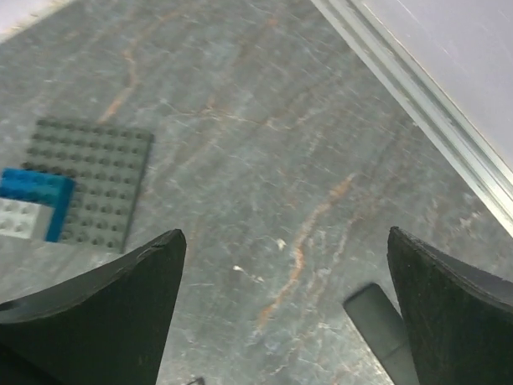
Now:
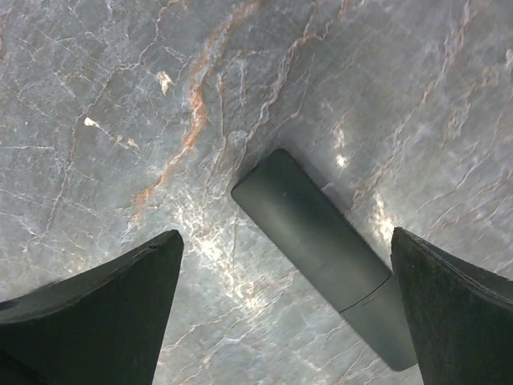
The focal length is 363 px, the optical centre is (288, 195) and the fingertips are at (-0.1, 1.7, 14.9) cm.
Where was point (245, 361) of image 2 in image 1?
out of view
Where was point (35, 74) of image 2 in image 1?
[210, 243]
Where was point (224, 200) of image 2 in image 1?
[315, 312]
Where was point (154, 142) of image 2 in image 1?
[273, 278]
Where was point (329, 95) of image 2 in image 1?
[371, 246]
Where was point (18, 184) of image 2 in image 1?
[188, 308]
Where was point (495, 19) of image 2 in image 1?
[449, 204]
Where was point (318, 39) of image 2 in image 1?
[362, 219]
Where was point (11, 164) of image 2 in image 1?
[187, 295]
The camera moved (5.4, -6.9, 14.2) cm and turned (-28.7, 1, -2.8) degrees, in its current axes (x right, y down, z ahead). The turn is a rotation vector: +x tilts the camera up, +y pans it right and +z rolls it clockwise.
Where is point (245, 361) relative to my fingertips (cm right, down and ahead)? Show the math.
In image 1: out of view, so can't triangulate
Depth by eye ≈ 23.5 cm
Right of the camera ≈ -2.8 cm
Down from the camera ≈ 10.9 cm
Offset = (right, down, depth) - fingertips = (-2.8, 10.9, 23.5) - (-0.1, 1.7, 14.9) = (-2.7, 9.2, 8.6) cm
Between the fingers? no
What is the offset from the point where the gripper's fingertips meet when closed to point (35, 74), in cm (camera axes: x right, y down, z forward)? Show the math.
In image 1: (210, 243)
Lens distortion: small
Corrected for the turn = (210, 243) rotated by (28.7, -1, 2.8) degrees = (200, 50)
Disparity in x = 200 - 35 = 165 px
Pixels from centre = 200 - 288 = -88 px
Depth = (focal length × move right - pixels from centre × move ahead) / disparity = (363 × 5.4 - (-88) × 14.2) / 165 = (1960.2 - (-1249.6)) / 165 = 3209.8 / 165 = 19.5 cm
Right of the camera = (x - centre x) × depth / focal length = (35 - 288) × 19.5 / 363 = -13.6 cm
Down from the camera = (y - centre y) × depth / focal length = (74 - 195) × 19.5 / 363 = -6.5 cm
Offset = (right, down, depth) - fingertips = (-13.6, -6.5, 19.5) - (-0.1, 1.7, 14.9) = (-13.5, -8.2, 4.6) cm
Between the fingers? no
